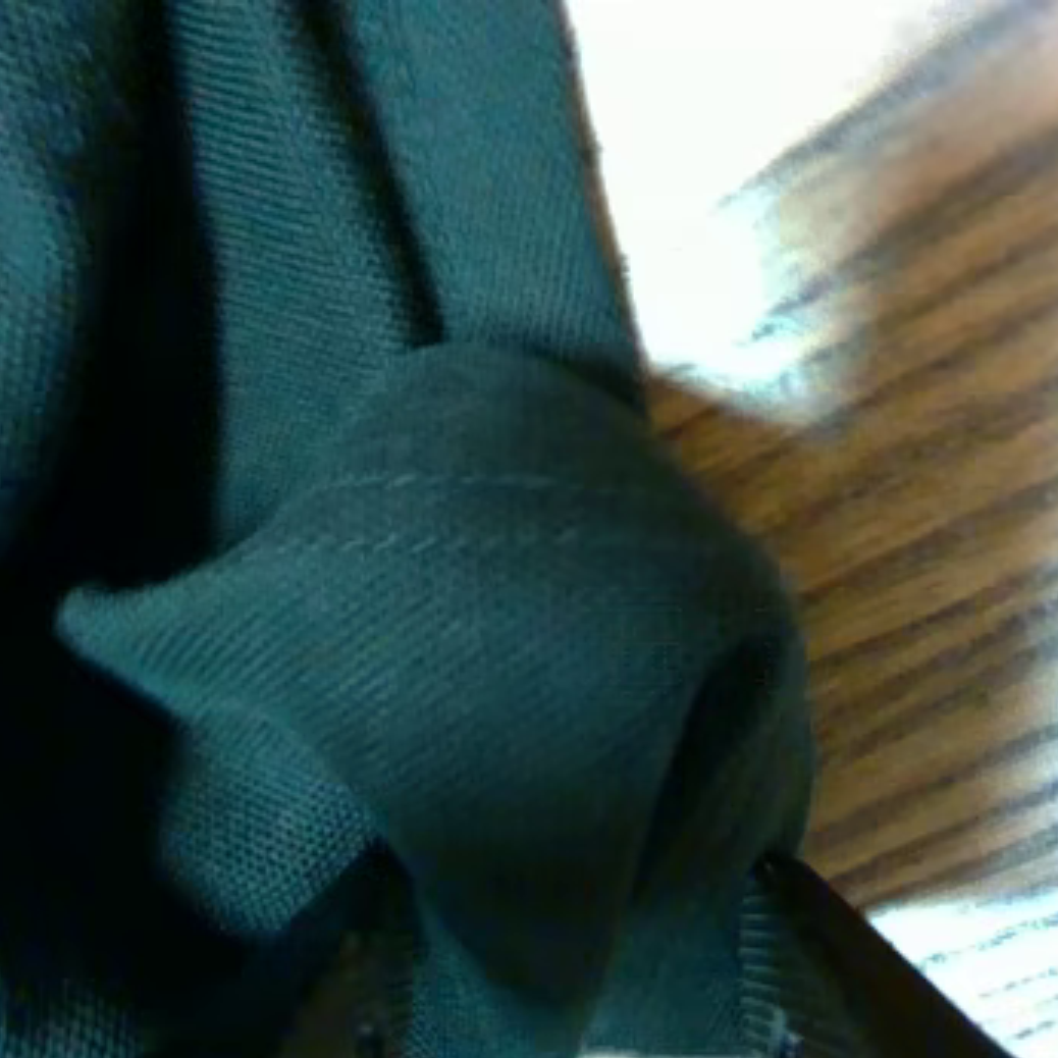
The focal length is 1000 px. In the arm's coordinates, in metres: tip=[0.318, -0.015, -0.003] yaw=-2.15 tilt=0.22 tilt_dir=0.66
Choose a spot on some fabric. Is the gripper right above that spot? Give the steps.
Fabric: at (233, 570)
Going straight down, the gripper lands at: (573, 910)
Gap right in the image ≈ -0.026 m
Gap up in the image ≈ 0.037 m
Image right, in the arm's axes = (cos(yaw), sin(yaw)) = (cos(-2.15), sin(-2.15)) = (-0.547, -0.837)
Image up, in the arm's axes = (-sin(yaw), cos(yaw)) = (0.837, -0.547)
Move = gap right × image right + gap up × image up = -0.026 × (-0.547, -0.837) + 0.037 × (0.837, -0.547) = (0.045, 0.002) m
Goal = tip + move = (0.318, -0.015) + (0.045, 0.002) = (0.363, -0.013) m
Distance to move = √(0.045² + 0.002²) = 0.045 m
Lined up (within 0.02 m)? 0.045 ≥ 0.02, so no
